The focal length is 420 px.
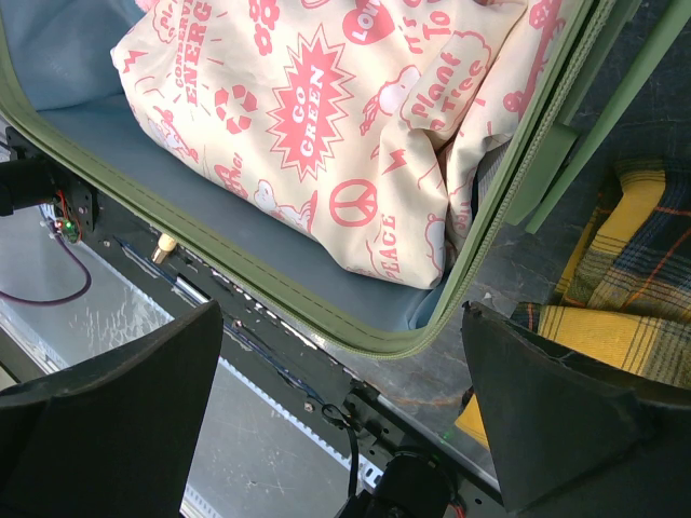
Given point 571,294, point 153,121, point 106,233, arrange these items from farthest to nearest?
point 106,233, point 153,121, point 571,294

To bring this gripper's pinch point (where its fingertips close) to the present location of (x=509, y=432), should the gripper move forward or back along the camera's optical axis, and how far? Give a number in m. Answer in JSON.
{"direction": "back", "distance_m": 0.042}

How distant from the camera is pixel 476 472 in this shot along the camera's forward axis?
14.93 inches

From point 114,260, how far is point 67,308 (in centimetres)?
23.8

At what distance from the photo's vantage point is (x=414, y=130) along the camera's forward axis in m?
0.196

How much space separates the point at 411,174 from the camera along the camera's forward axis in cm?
22.0

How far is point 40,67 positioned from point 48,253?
429 millimetres

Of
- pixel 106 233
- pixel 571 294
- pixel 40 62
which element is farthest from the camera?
pixel 106 233

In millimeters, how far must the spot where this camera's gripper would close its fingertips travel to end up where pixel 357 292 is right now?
117

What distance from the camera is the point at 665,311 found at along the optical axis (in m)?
0.230

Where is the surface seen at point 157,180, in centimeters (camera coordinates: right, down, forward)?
(-14.4, -6.1, 32.0)

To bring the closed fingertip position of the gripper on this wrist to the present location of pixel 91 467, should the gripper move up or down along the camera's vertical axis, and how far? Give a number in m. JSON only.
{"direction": "down", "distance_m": 0.020}

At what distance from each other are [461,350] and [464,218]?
0.153 meters

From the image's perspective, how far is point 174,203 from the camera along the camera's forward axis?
302 mm

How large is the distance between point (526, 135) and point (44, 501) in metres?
0.161

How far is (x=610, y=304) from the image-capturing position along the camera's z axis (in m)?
0.239

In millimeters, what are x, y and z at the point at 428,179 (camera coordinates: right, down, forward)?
(43, -42, 218)

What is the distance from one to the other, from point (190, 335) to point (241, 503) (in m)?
0.640

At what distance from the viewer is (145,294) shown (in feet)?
1.855

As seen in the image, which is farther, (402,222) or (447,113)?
(402,222)

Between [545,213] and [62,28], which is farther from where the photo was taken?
[62,28]

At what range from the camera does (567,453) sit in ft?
0.260

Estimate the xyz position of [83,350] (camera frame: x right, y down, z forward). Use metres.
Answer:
(-0.472, 0.162, 0.754)

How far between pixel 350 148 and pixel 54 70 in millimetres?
304

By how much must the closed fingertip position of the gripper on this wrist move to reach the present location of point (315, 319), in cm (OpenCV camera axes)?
(-1.5, 1.7, 9.4)

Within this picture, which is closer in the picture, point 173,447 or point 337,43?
point 173,447

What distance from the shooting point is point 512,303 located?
0.998ft
